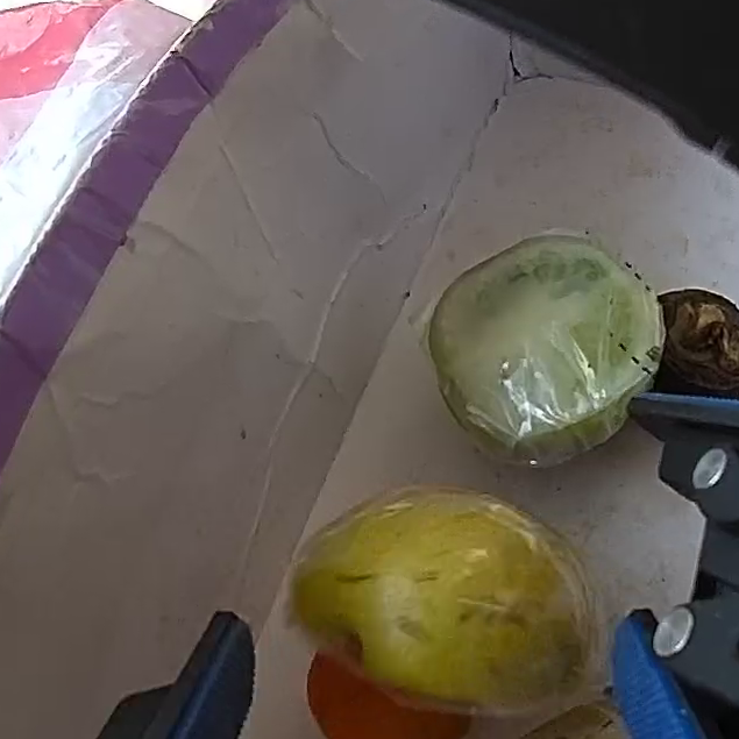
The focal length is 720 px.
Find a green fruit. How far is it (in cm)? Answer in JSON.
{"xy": [545, 335], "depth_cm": 16.9}
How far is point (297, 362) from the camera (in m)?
0.179
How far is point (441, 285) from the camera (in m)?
0.221
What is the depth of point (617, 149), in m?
0.235
